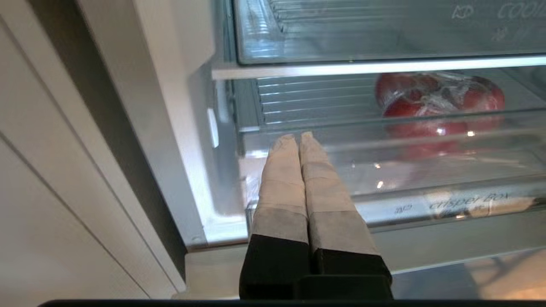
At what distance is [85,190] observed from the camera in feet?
0.86

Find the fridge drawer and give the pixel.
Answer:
(426, 204)

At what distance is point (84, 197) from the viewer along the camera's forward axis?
264mm

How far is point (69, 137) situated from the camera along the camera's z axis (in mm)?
220

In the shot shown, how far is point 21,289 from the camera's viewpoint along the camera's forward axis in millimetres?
389

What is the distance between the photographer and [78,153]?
23.4 centimetres
